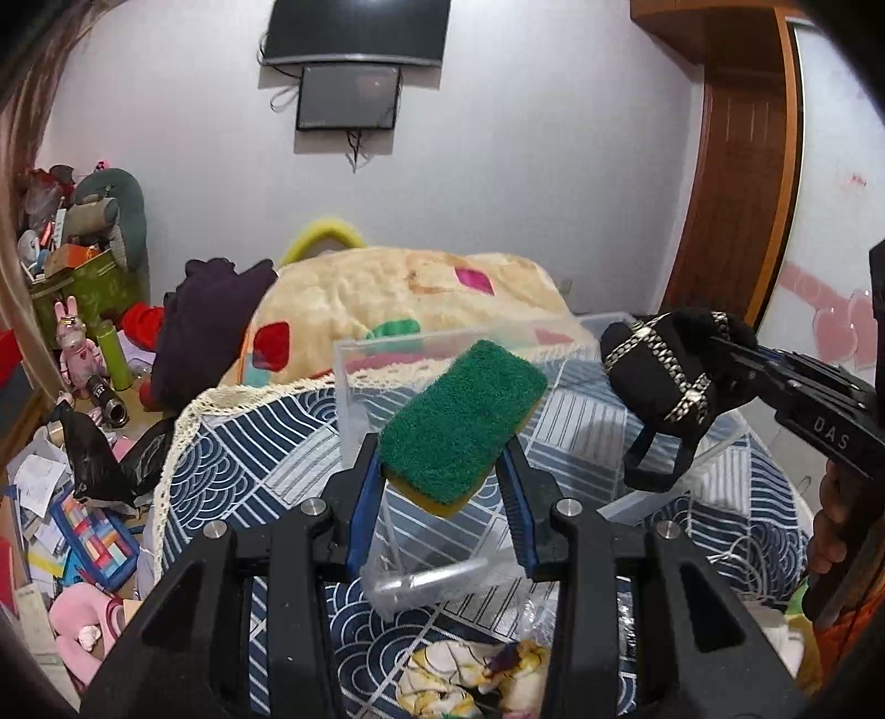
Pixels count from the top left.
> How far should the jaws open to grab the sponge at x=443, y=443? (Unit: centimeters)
3.4 centimeters.
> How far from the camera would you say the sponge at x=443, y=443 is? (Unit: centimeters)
10.6 centimeters.
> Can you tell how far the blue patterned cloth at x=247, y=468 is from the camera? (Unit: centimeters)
21.5 centimeters.
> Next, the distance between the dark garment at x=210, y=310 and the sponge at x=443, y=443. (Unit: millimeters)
638 millimeters.
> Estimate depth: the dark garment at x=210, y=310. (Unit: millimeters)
541 millimeters.
